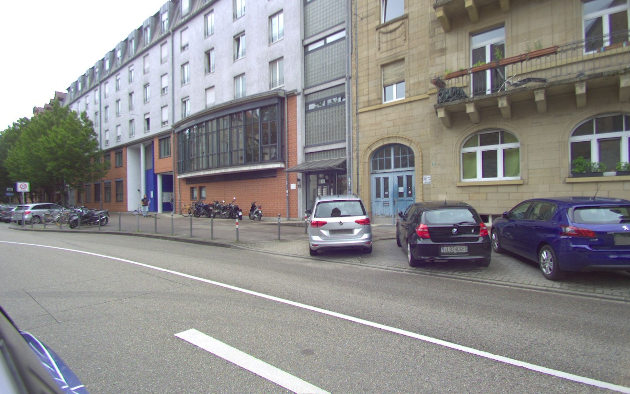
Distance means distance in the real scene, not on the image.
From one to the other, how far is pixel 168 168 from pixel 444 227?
26778 mm

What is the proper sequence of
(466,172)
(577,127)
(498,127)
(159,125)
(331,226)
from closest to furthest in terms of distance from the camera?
(331,226)
(577,127)
(498,127)
(466,172)
(159,125)

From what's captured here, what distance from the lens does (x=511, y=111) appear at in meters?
11.4

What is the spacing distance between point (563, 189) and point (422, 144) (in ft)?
16.9

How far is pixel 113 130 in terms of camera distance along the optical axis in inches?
1470

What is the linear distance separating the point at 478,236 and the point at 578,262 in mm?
1643

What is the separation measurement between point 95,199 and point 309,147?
36.1 metres

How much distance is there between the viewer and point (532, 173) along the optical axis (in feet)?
36.2

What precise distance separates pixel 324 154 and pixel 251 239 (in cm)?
728

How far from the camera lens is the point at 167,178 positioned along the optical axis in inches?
1273

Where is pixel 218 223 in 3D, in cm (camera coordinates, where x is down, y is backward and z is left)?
(161, -1980, 552)

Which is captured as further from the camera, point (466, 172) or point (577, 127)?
point (466, 172)

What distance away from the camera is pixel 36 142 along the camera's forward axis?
36.6 meters

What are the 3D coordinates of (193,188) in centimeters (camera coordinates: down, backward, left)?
(-54, -2648, 943)

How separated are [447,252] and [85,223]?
67.8 ft

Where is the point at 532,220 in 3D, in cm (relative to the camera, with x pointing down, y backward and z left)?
(49, -690, -467)

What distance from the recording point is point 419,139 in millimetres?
13930

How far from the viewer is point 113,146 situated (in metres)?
37.3

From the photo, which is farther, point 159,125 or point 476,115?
point 159,125

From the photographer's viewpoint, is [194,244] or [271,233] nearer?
[194,244]

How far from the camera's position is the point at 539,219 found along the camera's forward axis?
6604 millimetres

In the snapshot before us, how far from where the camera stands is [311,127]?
18453 millimetres

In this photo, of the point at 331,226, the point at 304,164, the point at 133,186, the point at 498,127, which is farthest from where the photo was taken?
the point at 133,186
